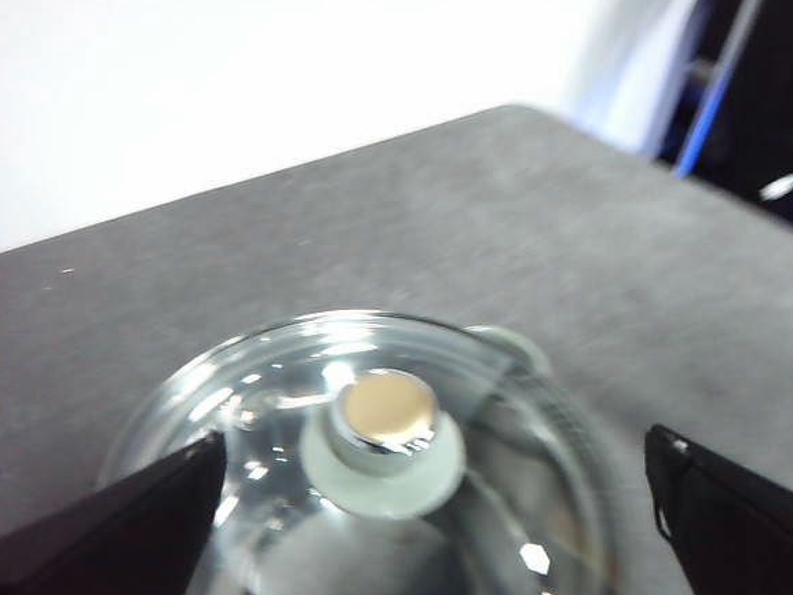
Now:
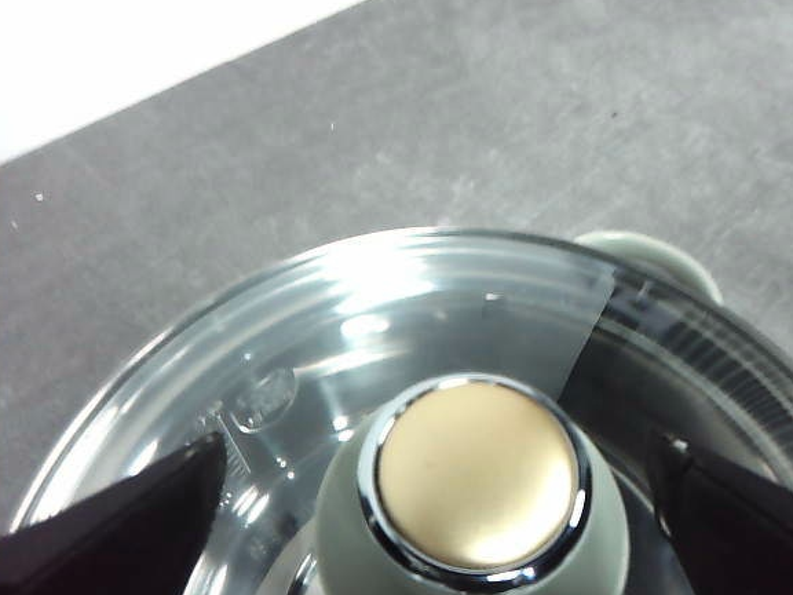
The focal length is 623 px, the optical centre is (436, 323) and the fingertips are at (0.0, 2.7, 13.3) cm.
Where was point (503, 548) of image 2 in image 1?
[398, 438]
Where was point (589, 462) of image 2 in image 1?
[443, 416]
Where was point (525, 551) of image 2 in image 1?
[407, 439]
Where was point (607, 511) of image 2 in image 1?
[448, 440]
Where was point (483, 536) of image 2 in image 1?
[390, 432]
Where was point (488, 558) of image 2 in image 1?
[391, 441]
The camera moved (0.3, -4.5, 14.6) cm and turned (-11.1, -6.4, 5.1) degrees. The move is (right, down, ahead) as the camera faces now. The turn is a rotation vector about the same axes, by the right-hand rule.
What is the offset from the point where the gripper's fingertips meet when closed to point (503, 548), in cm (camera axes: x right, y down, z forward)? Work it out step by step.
In image 1: (398, 438)
Lens distortion: small
Corrected for the turn = (398, 438) rotated by (11.1, 6.4, -5.1) degrees = (473, 316)
Parallax in y = 316 - 548 = -232 px
Pixels from centre = 316 - 323 = -7 px
Depth = (focal length * move down - pixels from centre * move ahead) / parallax = (623 * (-4.5) - (-7) * 14.6) / (-232) = (-2803.5 - (-102.2)) / (-232) = -2701.3 / (-232) = 11.6 cm
Right of the camera = (x - centre x) * depth / focal length = (503 - 436) * 11.6 / 623 = 1.2 cm
Down from the camera = (y - centre y) * depth / focal length = (548 - 323) * 11.6 / 623 = 4.2 cm
From the fingertips = (right, down, depth) - fingertips = (1.2, 4.2, 11.6) - (0.0, 2.7, 13.3) = (1.2, 1.5, -1.7) cm
Between the fingers? yes
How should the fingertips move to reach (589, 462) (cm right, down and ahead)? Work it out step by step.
In image 1: (443, 416)
Lens distortion: small
Corrected for the turn = (443, 416) rotated by (11.1, 6.4, -5.1) degrees = (516, 291)
Parallax in y = 291 - 462 = -171 px
Pixels from centre = 291 - 323 = -32 px
Depth = (focal length * move down - pixels from centre * move ahead) / parallax = (623 * (-4.5) - (-32) * 14.6) / (-171) = (-2803.5 - (-467.2)) / (-171) = -2336.3 / (-171) = 13.7 cm
Right of the camera = (x - centre x) * depth / focal length = (589 - 436) * 13.7 / 623 = 3.4 cm
Down from the camera = (y - centre y) * depth / focal length = (462 - 323) * 13.7 / 623 = 3.1 cm
From the fingertips = (right, down, depth) - fingertips = (3.4, 3.1, 13.7) - (0.0, 2.7, 13.3) = (3.4, 0.4, 0.4) cm
Between the fingers? maybe
